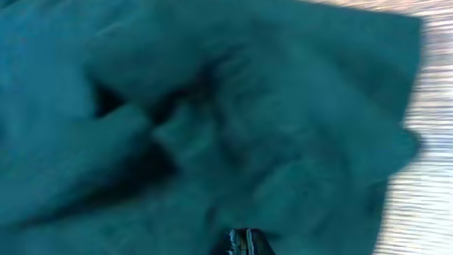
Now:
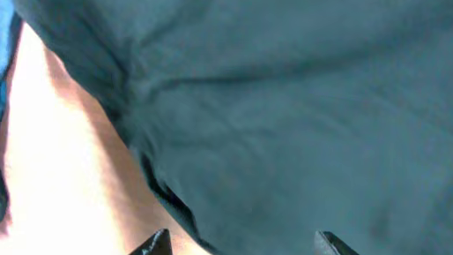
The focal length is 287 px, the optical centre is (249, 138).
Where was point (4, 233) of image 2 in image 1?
out of view
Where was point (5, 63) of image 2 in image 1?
out of view
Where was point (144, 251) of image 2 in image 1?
on the gripper
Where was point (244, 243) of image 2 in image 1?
out of view
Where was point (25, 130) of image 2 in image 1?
out of view
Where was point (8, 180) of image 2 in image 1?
out of view
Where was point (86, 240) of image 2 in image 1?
out of view
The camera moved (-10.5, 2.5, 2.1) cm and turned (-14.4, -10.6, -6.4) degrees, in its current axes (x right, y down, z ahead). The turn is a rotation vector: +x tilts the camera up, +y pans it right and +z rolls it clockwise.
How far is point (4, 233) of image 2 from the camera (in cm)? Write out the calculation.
Match in image 1: out of view, so can't triangulate
Depth by eye ≈ 44.6 cm
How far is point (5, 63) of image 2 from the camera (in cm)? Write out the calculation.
Match in image 1: out of view, so can't triangulate
Depth by eye ≈ 37.1 cm
